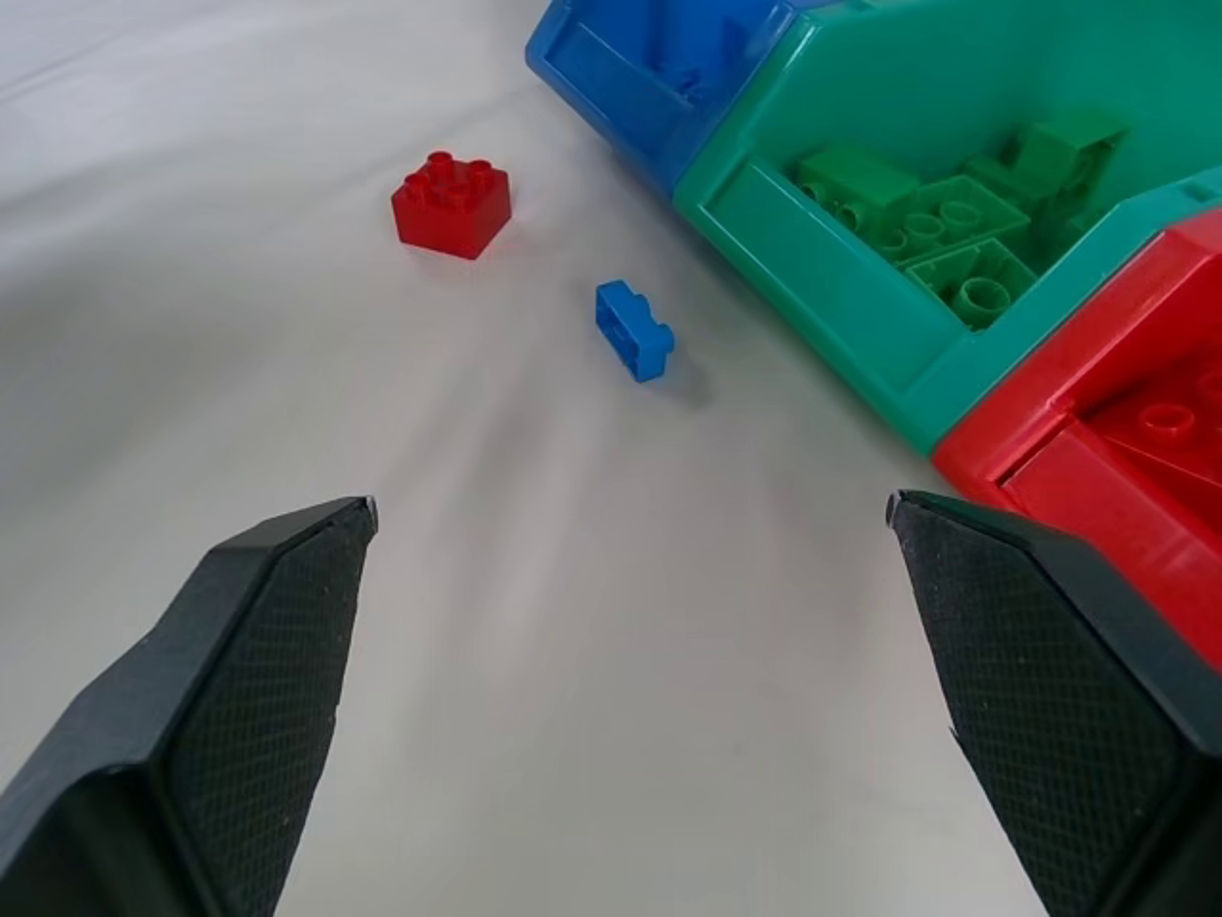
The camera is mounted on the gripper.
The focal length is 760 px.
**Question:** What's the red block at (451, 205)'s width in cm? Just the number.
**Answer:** 4.0

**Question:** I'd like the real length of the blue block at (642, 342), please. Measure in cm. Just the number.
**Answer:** 3.2

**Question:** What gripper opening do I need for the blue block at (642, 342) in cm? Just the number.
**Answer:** 1.5

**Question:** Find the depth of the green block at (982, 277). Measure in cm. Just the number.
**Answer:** 20.3

